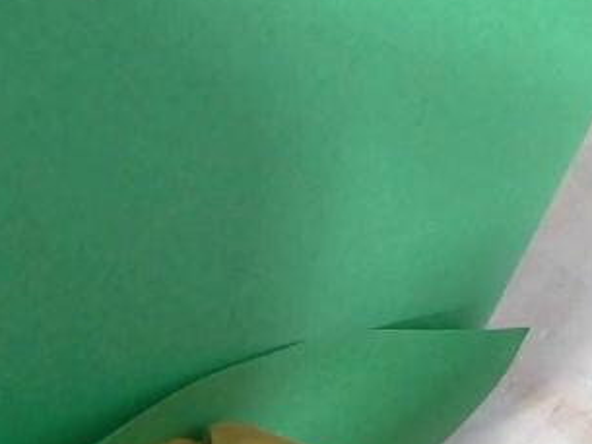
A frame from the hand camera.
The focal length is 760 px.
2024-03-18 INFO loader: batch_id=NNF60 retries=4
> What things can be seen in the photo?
A large green sheet, a smaller curved green piece, something yellowish-brown at the bottom edge, and a pale surface.
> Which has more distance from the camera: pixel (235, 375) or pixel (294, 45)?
Pixel (235, 375).
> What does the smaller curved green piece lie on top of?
The larger green sheet
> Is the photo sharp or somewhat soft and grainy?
Somewhat soft and grainy
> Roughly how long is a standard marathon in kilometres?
About 42 kilometres
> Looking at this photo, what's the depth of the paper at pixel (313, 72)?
0.078m.
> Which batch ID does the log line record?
NNF60
